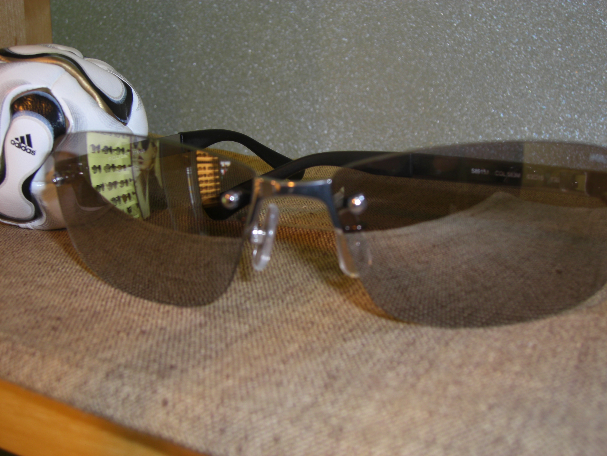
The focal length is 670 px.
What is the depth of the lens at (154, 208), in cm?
15.4
